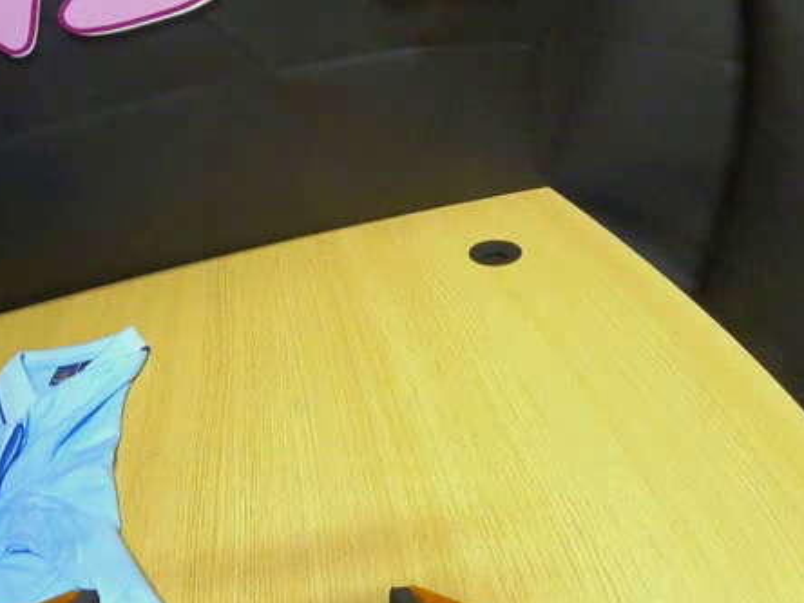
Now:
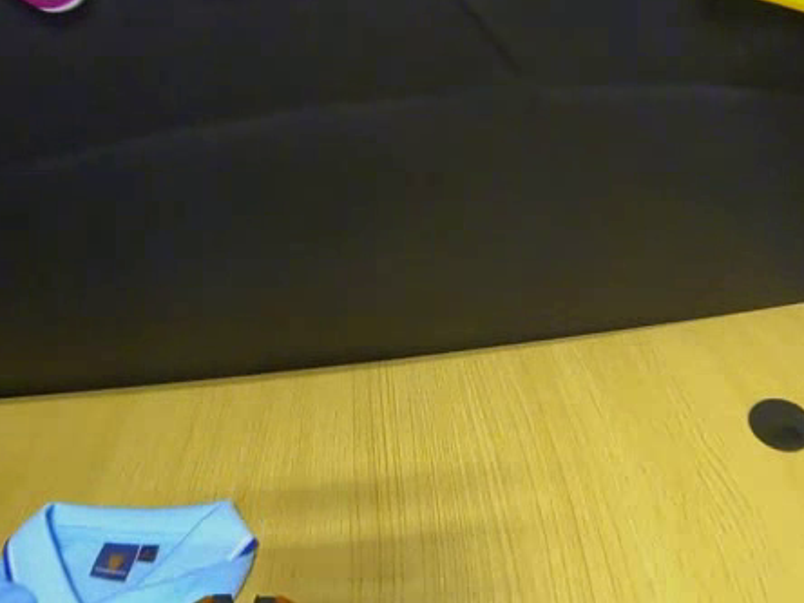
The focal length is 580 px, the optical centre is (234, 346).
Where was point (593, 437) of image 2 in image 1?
[350, 273]
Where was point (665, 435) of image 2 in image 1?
[399, 267]
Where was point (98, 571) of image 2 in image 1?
[54, 381]
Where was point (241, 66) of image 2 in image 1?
[116, 82]
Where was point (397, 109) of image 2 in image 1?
[202, 97]
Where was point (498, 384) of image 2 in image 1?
[295, 256]
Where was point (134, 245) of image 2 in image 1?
[63, 188]
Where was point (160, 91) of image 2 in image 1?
[73, 99]
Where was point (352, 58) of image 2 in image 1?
[174, 73]
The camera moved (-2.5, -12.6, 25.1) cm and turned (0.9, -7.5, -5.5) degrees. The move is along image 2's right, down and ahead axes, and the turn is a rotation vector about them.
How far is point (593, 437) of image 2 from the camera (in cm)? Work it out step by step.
In image 1: (350, 273)
Lens distortion: too large to triangulate
Estimated depth ≈ 31.3 cm
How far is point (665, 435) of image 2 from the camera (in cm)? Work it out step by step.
In image 1: (399, 267)
Lens distortion: too large to triangulate
Estimated depth ≈ 29.0 cm
